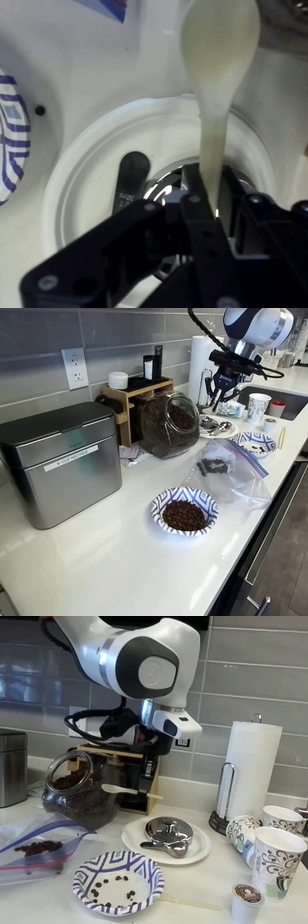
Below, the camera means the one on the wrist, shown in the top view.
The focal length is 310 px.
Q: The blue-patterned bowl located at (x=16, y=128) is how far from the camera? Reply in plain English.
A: I'd say 21.2 cm.
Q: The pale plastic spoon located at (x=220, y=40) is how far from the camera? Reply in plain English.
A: I'd say 16.9 cm.
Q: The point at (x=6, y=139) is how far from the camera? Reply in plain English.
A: I'd say 22.2 cm.
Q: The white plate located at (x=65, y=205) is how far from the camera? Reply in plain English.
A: I'd say 25.7 cm.
